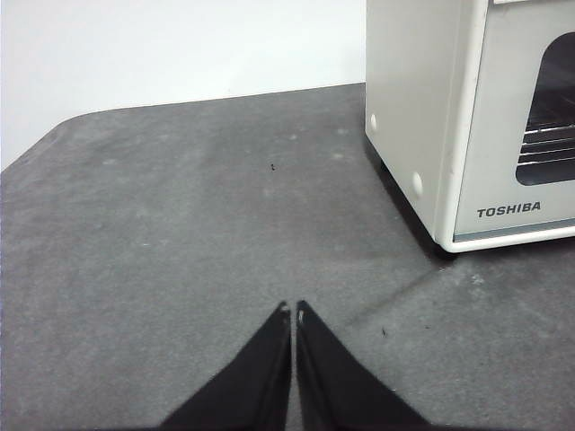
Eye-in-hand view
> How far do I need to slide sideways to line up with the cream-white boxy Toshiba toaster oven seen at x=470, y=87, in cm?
right by 9.0
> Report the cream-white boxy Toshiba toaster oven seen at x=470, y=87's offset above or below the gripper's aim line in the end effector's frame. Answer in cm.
up by 6.0
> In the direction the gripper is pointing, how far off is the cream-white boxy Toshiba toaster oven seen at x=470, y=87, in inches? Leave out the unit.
4.1
